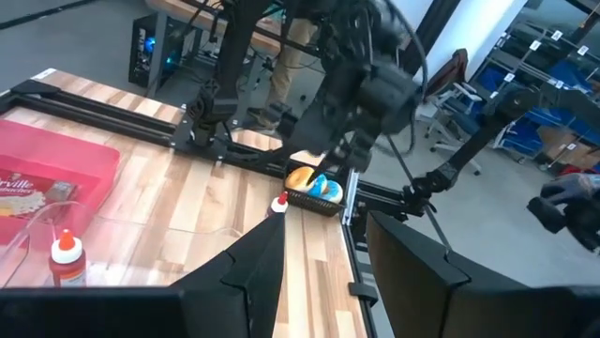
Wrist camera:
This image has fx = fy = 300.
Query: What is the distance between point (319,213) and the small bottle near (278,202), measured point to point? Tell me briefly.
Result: The direct distance between point (319,213) and the small bottle near (278,202) works out to 19.8 centimeters.
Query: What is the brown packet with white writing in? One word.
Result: Tray
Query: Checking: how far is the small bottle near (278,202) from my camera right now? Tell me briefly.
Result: The small bottle near (278,202) has a depth from the camera of 54.7 centimeters.
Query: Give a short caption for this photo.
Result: Robot arms around a wooden worktable
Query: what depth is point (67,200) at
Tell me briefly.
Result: Point (67,200) appears at a camera distance of 47.7 centimeters.
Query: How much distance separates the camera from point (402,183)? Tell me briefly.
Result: Measured from the camera, point (402,183) is 298.8 centimeters away.
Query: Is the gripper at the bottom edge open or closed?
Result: Open
